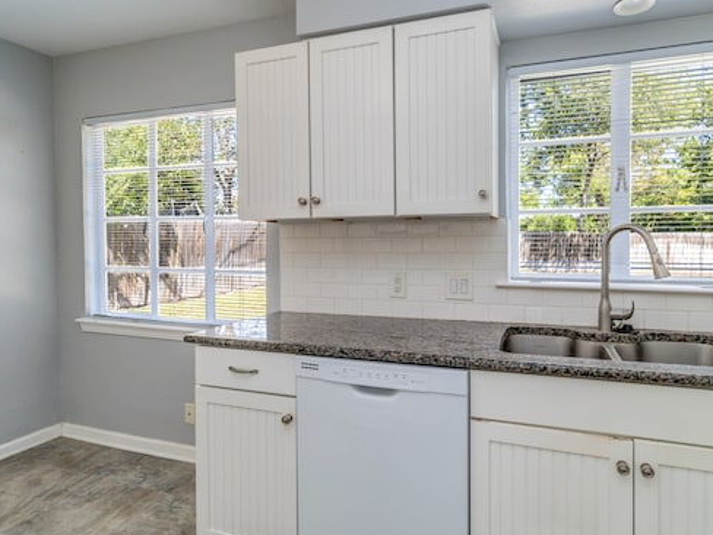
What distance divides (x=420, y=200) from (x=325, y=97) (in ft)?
2.02

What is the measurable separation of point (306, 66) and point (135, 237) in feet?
5.63

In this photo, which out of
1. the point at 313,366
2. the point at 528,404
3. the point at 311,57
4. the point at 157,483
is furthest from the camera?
the point at 157,483

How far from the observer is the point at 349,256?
2202 millimetres

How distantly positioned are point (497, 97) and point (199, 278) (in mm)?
1967

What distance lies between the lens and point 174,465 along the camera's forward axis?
2655 millimetres

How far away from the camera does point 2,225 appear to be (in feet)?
9.13

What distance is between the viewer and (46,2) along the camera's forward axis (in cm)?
233

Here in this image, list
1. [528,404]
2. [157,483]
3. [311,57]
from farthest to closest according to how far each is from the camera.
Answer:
[157,483]
[311,57]
[528,404]

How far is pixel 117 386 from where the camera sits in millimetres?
2913

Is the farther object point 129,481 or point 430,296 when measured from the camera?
point 129,481

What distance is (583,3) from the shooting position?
1.57 m

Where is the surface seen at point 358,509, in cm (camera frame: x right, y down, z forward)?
(1, 83, 152)

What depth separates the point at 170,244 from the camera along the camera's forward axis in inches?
110

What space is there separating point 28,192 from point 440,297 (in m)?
2.69

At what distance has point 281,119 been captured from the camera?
1.95 m

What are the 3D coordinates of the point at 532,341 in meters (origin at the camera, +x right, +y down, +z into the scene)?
(0.75, 0.31, 1.80)

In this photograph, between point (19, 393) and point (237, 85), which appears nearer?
point (237, 85)

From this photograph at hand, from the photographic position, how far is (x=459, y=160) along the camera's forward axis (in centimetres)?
166

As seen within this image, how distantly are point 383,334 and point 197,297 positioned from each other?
1.47 metres

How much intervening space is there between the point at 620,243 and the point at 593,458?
0.99 meters

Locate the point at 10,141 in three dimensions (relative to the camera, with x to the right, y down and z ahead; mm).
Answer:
(-2098, -775, 2816)

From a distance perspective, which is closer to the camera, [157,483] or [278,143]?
[278,143]
